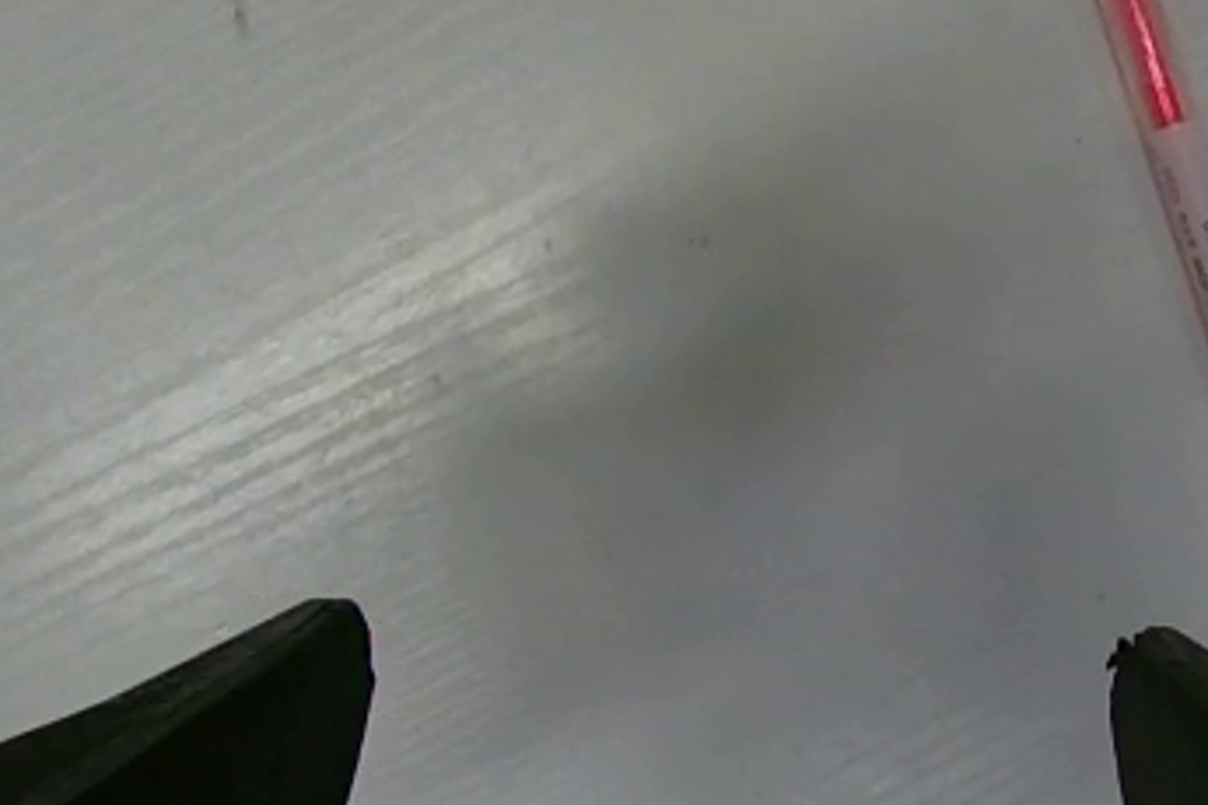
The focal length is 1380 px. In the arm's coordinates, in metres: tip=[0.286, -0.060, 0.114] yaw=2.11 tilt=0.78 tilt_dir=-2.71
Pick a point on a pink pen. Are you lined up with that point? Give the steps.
Pink pen: pixel (1181, 162)
Going straight down, the gripper lands at: (698, 523)
Offset right in the image: about 0.088 m
Offset up in the image: about 0.066 m
Image right, in the arm's axes = (cos(yaw), sin(yaw)) = (cos(2.11), sin(2.11)) = (-0.513, 0.858)
Image up, in the arm's axes = (-sin(yaw), cos(yaw)) = (-0.858, -0.513)
Move = offset right * image right + offset up * image up = 0.088 * (-0.513, 0.858) + 0.066 * (-0.858, -0.513) = (-0.102, 0.042) m
Target = tip + move = (0.286, -0.060) + (-0.102, 0.042) = (0.184, -0.018) m
Distance to move = sqrt((-0.102)^2 + 0.042^2) = 0.110 m
Lined up (within 0.02 m)? 0.110 >= 0.02, so no
